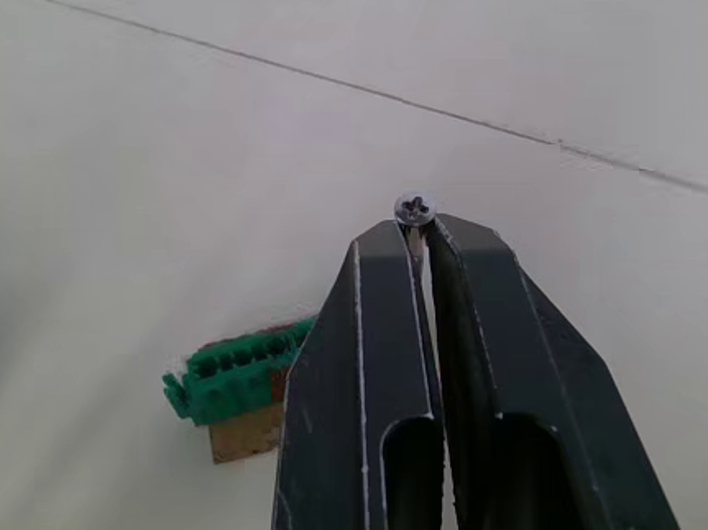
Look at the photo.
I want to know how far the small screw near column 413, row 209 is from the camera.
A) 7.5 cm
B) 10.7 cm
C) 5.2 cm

B) 10.7 cm

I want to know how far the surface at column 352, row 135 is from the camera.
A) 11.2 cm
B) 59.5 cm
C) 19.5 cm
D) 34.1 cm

C) 19.5 cm

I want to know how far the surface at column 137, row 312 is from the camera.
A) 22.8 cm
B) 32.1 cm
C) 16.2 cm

C) 16.2 cm

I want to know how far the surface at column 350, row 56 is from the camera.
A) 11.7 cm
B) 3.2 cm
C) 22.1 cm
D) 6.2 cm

C) 22.1 cm

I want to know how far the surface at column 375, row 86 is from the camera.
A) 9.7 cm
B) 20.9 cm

B) 20.9 cm

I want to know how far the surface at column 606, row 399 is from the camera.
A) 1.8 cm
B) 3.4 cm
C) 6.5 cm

C) 6.5 cm

